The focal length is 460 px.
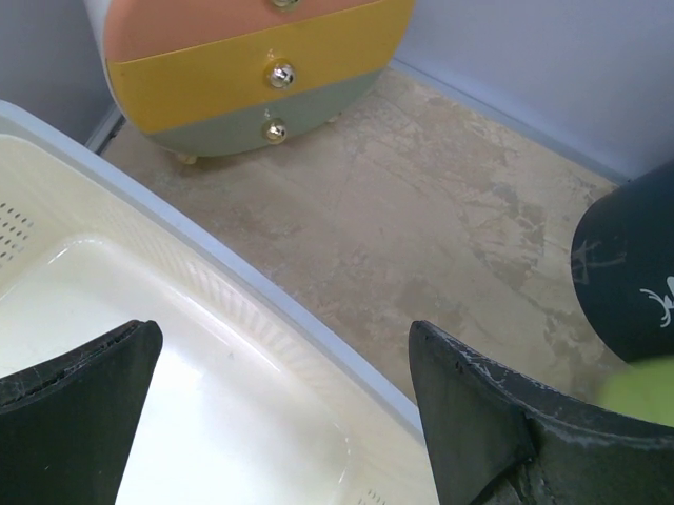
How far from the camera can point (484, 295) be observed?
0.474 m

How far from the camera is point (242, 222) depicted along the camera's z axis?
440 mm

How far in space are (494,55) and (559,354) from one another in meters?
0.319

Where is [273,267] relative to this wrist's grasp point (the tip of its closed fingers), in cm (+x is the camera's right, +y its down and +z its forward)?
(-4.4, -1.1, 28.7)

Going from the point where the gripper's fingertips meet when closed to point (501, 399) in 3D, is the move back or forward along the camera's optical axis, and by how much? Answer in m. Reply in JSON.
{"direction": "back", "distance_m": 0.062}

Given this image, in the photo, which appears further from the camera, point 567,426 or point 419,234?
point 419,234

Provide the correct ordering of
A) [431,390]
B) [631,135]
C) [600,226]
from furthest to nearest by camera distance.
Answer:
1. [631,135]
2. [600,226]
3. [431,390]

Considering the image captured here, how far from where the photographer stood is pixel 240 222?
440mm

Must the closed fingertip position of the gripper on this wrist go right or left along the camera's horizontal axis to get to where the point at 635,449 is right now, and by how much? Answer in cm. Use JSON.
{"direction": "right", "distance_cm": 5.1}

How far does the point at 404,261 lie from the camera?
465 mm

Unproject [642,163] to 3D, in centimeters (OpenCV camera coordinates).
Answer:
(34.9, -10.2, 54.3)

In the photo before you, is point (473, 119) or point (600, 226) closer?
point (600, 226)

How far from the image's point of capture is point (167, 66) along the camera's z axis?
0.942 feet

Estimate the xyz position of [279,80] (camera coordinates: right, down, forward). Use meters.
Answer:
(-0.043, -0.126, 0.330)

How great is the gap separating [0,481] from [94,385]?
0.032 m

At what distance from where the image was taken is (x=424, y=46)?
1.708ft

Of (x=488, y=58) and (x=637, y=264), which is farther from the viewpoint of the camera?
(x=488, y=58)

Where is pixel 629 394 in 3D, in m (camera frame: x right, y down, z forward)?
(0.266, 0.129, 0.429)

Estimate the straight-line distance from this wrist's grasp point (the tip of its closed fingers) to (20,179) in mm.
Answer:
258

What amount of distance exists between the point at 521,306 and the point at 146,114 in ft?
1.299

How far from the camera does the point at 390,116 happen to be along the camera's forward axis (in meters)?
0.507

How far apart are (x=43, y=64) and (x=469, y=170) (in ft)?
1.396

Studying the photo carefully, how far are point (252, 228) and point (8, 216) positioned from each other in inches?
7.95

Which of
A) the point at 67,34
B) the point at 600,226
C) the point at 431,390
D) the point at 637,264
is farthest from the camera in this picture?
the point at 600,226

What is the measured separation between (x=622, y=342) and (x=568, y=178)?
18.7 cm

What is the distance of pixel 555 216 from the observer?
1.696 feet

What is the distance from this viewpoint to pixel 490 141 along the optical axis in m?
0.525
